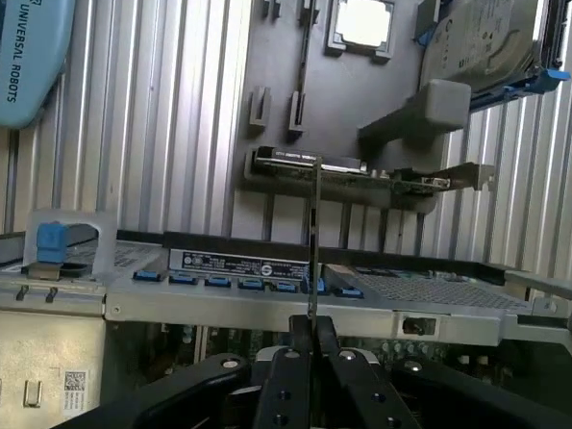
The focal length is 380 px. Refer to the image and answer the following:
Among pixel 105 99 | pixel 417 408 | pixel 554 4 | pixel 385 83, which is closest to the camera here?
pixel 417 408

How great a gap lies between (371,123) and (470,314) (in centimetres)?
18.7

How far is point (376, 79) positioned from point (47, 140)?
317 mm

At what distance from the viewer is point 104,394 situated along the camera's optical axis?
0.21 metres

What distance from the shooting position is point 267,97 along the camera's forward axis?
356 mm

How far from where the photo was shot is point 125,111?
350 millimetres

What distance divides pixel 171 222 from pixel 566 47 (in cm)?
45.7

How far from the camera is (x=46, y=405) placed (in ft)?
0.64

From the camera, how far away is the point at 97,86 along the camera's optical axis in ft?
1.14

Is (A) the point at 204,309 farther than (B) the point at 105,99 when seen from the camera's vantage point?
No

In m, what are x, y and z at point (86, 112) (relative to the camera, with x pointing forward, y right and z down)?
(0.345, -0.185, -0.095)

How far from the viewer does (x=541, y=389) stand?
1.065 ft

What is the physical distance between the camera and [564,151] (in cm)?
41.7

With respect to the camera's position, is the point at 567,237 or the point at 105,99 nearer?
the point at 105,99

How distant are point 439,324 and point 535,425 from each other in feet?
0.49

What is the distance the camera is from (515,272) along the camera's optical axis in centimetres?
34.4

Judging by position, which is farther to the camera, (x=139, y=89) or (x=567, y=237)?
(x=567, y=237)

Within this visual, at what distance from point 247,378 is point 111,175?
30.2 cm

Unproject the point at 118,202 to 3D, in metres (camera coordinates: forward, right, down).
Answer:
(0.351, -0.157, -0.011)

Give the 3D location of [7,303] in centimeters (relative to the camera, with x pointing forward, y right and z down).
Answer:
(18.7, -14.2, 4.5)

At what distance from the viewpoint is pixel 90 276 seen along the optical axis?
209 mm

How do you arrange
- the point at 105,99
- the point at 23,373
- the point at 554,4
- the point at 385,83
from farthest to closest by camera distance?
the point at 385,83
the point at 105,99
the point at 554,4
the point at 23,373

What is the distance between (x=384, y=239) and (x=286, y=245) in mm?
105
